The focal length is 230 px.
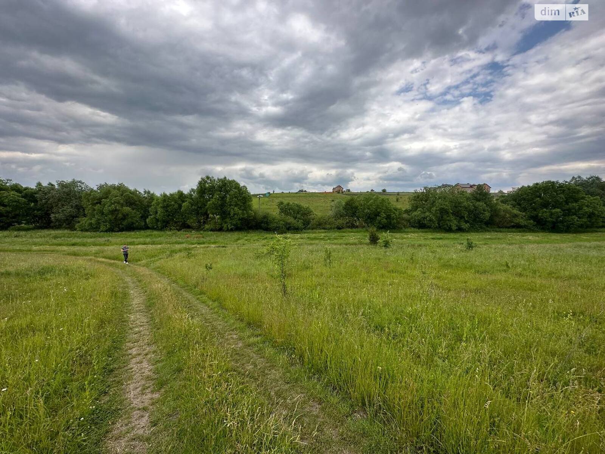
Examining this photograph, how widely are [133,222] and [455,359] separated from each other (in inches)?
2480

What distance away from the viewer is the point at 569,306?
7.71 m

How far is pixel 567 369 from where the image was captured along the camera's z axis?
4.61 m

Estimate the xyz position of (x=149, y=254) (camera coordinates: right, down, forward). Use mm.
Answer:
(-16241, 2918, 24297)

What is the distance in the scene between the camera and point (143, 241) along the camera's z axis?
36.6 meters

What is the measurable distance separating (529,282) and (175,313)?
15425mm

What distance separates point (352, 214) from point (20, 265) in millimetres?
57491

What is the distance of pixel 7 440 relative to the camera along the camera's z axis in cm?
311

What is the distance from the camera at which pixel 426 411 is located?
348 cm

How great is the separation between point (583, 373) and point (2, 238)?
6555 centimetres

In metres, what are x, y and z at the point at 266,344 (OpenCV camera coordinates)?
(-0.94, 3.09, 6.00)

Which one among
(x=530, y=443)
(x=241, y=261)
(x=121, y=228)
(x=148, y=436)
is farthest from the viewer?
(x=121, y=228)

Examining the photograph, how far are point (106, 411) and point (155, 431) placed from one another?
119 centimetres

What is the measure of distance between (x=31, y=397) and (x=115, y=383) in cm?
116

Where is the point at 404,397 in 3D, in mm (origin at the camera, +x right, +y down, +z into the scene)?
(1666, 2780, 3717)

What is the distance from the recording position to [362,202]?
6188 cm

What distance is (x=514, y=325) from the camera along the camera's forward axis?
610 centimetres

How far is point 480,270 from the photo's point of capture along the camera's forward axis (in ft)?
46.0

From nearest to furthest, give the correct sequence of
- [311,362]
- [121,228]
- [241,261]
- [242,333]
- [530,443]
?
[530,443] < [311,362] < [242,333] < [241,261] < [121,228]

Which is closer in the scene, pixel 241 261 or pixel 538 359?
pixel 538 359

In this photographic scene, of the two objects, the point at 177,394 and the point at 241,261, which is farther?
the point at 241,261

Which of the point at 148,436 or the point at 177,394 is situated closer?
the point at 148,436

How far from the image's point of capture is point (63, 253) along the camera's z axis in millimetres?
26719
